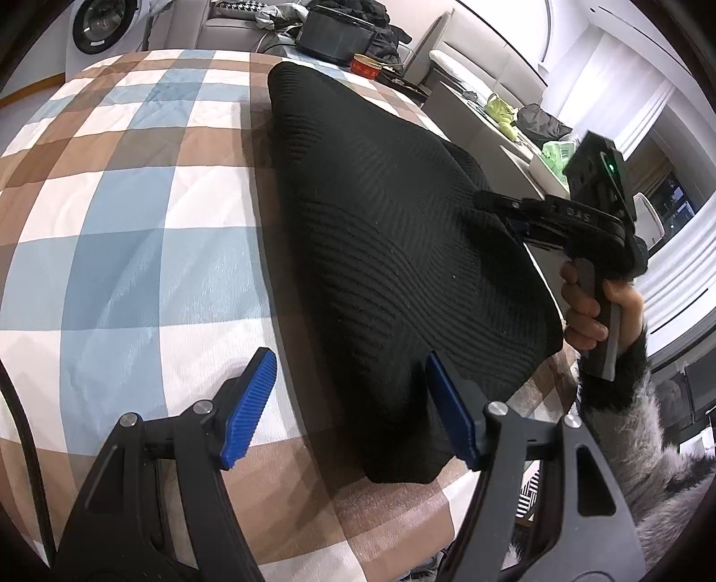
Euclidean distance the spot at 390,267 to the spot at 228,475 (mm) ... 125
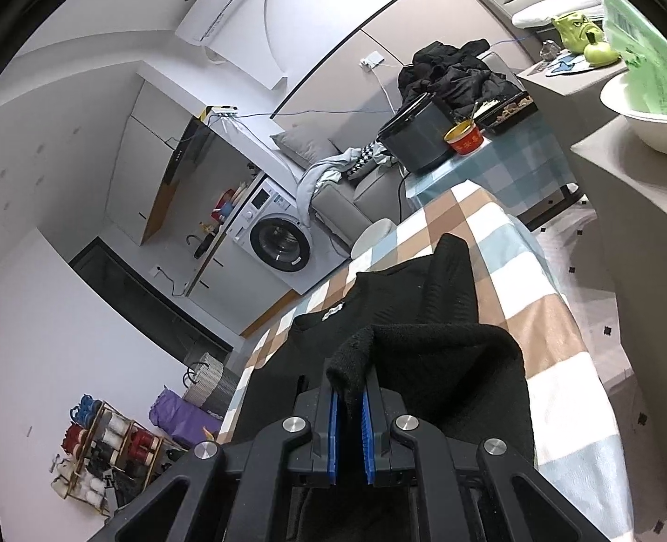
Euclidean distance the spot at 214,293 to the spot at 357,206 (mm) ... 1922
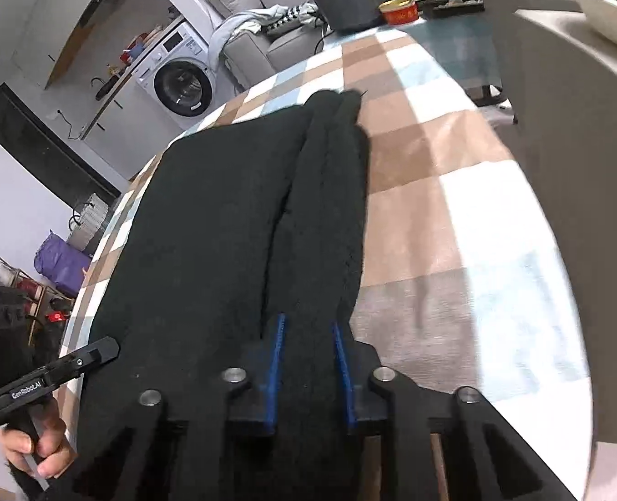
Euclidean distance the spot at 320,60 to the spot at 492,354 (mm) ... 456
